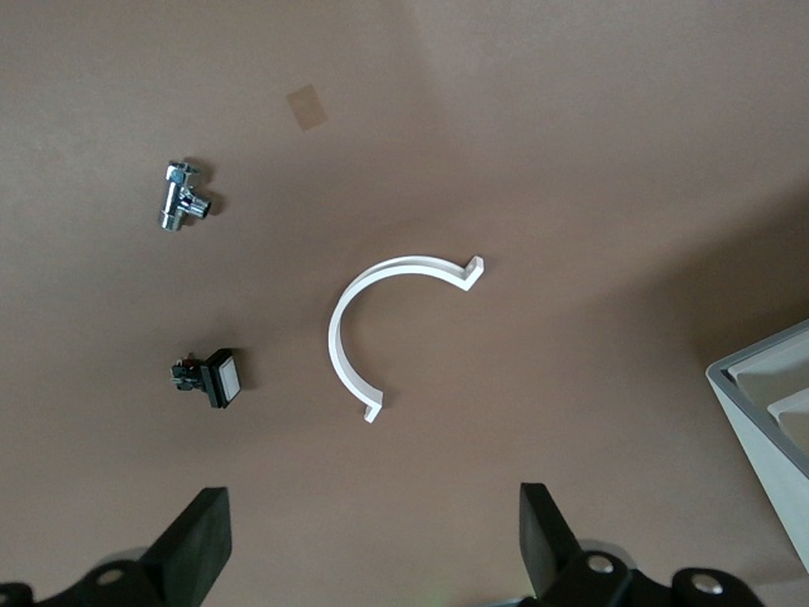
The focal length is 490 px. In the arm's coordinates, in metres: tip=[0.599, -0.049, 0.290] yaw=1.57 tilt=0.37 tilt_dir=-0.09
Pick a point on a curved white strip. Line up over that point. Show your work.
Curved white strip: pixel (417, 264)
Where the gripper would land: (406, 232)
Gap right in the picture ~ 0.009 m
Gap up in the picture ~ -0.026 m
Picture right, in the arm's axes = (cos(yaw), sin(yaw)) = (cos(1.57), sin(1.57)) = (0.001, 1.000)
Picture up, in the arm's axes = (-sin(yaw), cos(yaw)) = (-1.000, 0.001)
Move = gap right * picture right + gap up * picture up = 0.009 * (0.001, 1.000) + (-0.026) * (-1.000, 0.001) = (0.026, 0.009) m
Goal = tip + move = (0.599, -0.049) + (0.026, 0.009) = (0.625, -0.040) m
Length of the move = sqrt(0.026**2 + 0.009**2) = 0.028 m
Already lined up (within 0.02 m)? 0.028 >= 0.02, so no
